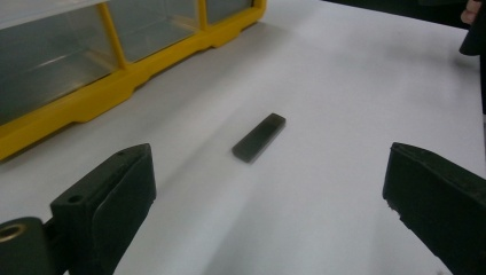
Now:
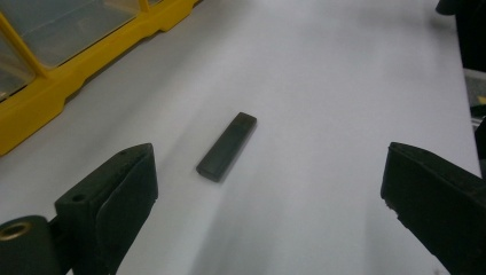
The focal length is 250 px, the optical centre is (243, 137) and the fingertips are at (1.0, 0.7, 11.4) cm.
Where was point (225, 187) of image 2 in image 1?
[253, 167]
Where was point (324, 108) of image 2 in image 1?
[346, 118]
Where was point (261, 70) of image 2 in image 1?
[294, 84]
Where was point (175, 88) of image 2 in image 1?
[220, 90]
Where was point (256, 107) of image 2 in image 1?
[286, 110]
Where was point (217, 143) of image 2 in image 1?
[251, 132]
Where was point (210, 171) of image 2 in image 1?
[243, 152]
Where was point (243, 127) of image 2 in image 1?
[273, 124]
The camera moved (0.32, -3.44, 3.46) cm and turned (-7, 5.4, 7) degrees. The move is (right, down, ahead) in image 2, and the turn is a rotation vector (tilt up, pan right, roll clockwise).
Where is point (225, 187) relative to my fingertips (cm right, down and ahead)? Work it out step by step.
Match in image 1: (253, 167)
Lens distortion: small
With the camera's turn undone = (253, 167) rotated by (7, -5.4, -7) degrees = (231, 136)
Parallax in y = 136 - 187 = -51 px
Pixels from centre = 136 - 137 = -1 px
Depth = (focal length * move down - pixels from centre * move ahead) / parallax = (250 * (-3.44) - (-1) * 3.46) / (-51) = (-860 - (-3.46)) / (-51) = -856.54 / (-51) = 16.8 cm
Right of the camera = (x - centre x) * depth / focal length = (225 - 243) * 16.8 / 250 = -1.2 cm
Down from the camera = (y - centre y) * depth / focal length = (187 - 137) * 16.8 / 250 = 3.4 cm
Offset = (right, down, depth) - fingertips = (-1.2, 3.4, 16.8) - (1.0, 0.7, 11.4) = (-2.2, 2.7, 5.4) cm
Between the fingers? no
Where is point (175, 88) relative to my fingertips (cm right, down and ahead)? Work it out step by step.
Match in image 1: (220, 90)
Lens distortion: small
With the camera's turn undone = (220, 90) rotated by (7, -5.4, -7) degrees = (187, 61)
Parallax in y = 61 - 88 = -27 px
Pixels from centre = 61 - 137 = -76 px
Depth = (focal length * move down - pixels from centre * move ahead) / parallax = (250 * (-3.44) - (-76) * 3.46) / (-27) = (-860 - (-262.96)) / (-27) = -597.04 / (-27) = 22.1 cm
Right of the camera = (x - centre x) * depth / focal length = (175 - 243) * 22.1 / 250 = -6.0 cm
Down from the camera = (y - centre y) * depth / focal length = (88 - 137) * 22.1 / 250 = -4.3 cm
Offset = (right, down, depth) - fingertips = (-6.0, -4.3, 22.1) - (1.0, 0.7, 11.4) = (-7.0, -5.0, 10.7) cm
Between the fingers? no
